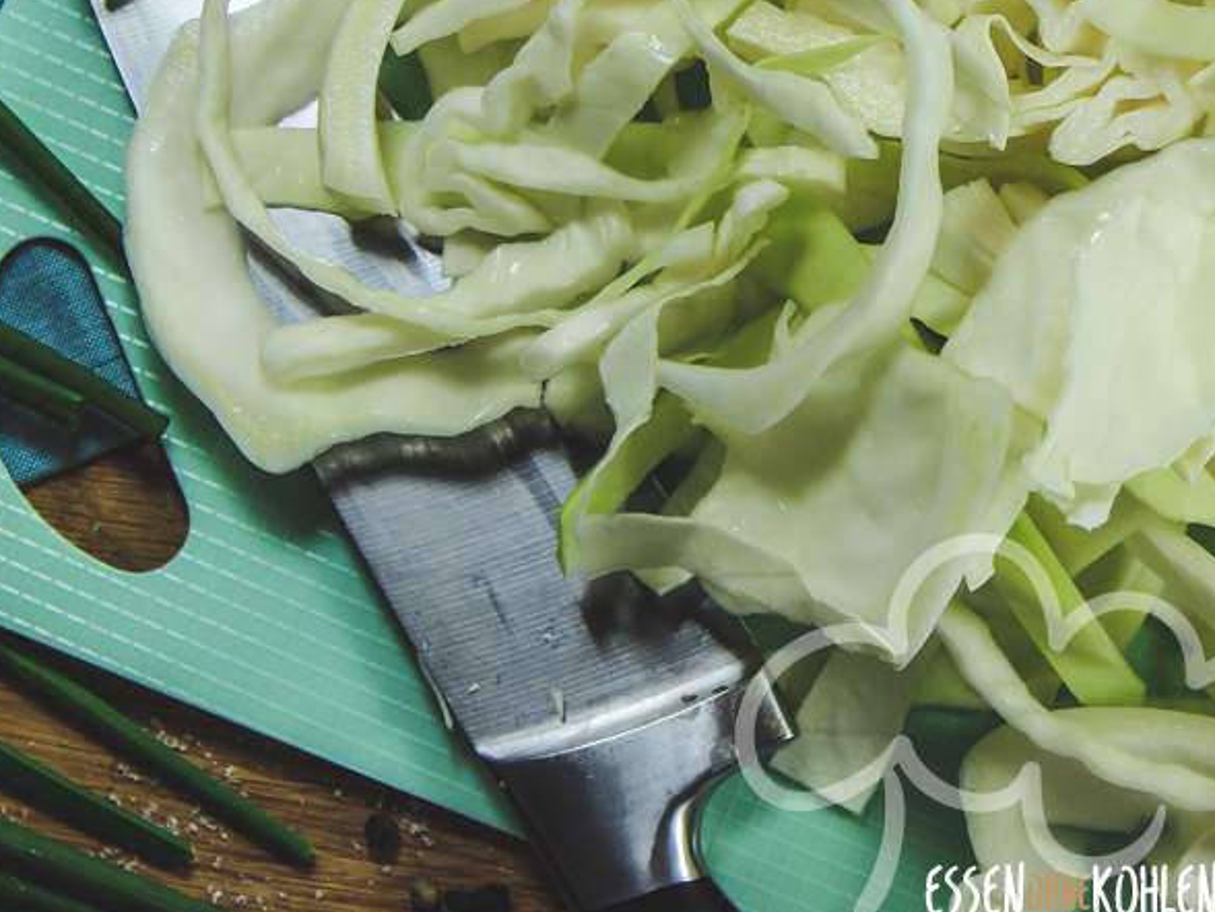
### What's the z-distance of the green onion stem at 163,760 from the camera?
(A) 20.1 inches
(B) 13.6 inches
A

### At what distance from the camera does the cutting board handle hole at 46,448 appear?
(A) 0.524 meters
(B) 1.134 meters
A

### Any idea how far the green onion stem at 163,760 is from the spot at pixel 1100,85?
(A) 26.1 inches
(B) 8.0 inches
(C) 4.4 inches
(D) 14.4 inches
B

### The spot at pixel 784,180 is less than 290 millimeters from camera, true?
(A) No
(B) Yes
A

